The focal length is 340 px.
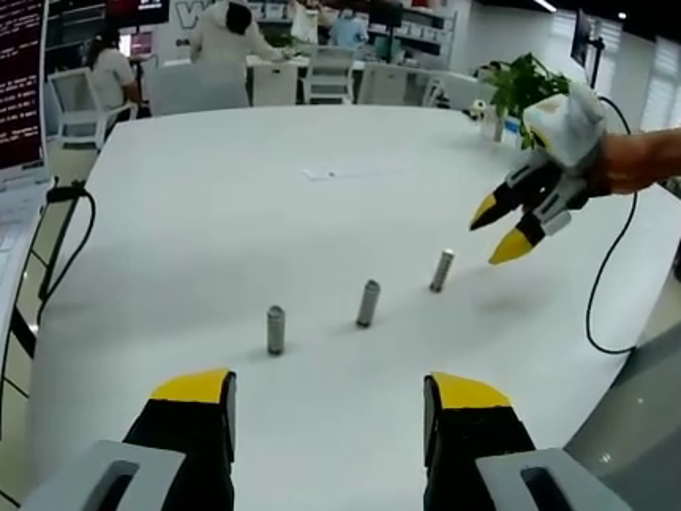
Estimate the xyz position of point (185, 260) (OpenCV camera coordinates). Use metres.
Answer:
(-0.197, 0.009, 0.395)

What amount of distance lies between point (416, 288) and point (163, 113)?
108.8 cm

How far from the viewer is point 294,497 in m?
0.200

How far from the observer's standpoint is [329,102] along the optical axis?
2999 mm

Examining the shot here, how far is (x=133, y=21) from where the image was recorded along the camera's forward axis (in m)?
2.106

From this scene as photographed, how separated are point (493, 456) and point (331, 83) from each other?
3299 mm

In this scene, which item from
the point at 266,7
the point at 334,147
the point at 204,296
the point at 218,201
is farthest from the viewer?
the point at 266,7

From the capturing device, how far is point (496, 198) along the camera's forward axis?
350mm

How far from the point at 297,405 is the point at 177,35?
614.4 cm

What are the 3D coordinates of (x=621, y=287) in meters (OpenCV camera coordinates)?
(0.498, 0.071, 0.437)

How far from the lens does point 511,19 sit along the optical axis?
192.62 inches

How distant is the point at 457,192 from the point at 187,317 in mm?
554

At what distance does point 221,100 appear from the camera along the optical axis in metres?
1.178

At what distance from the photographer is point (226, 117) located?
935 mm

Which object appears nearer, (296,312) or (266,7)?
(296,312)

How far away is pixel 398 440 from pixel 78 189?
0.355 metres

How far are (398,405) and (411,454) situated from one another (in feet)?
0.161

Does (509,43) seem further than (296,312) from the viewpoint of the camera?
Yes

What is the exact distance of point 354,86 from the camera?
312.7 centimetres

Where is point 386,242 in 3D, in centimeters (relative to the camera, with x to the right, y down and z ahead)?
(6.5, -1.8, 47.6)

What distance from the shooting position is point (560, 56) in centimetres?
430.3

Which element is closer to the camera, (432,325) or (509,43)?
(432,325)

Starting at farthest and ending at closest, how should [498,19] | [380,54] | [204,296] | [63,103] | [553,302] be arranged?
[498,19], [380,54], [63,103], [553,302], [204,296]
